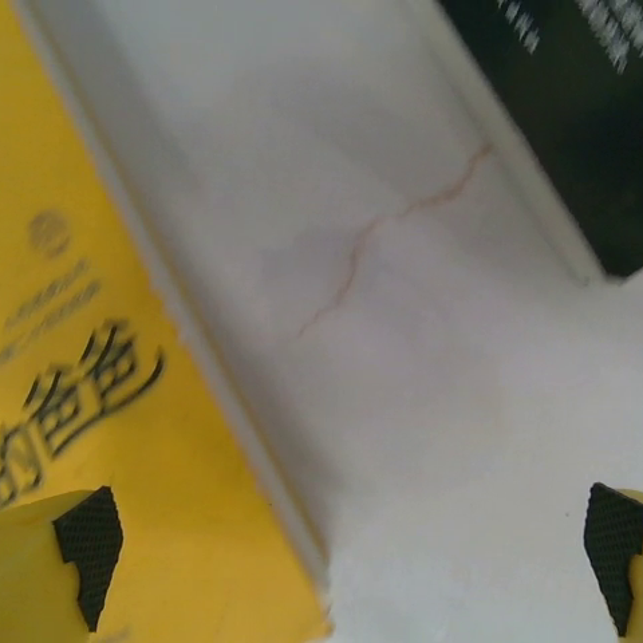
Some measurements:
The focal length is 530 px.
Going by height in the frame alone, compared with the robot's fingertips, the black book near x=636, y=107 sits higher.
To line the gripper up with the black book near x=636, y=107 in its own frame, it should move 6 cm to the right and 6 cm up.
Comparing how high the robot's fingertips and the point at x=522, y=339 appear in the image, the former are lower.
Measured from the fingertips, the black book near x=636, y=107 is 11 cm away.
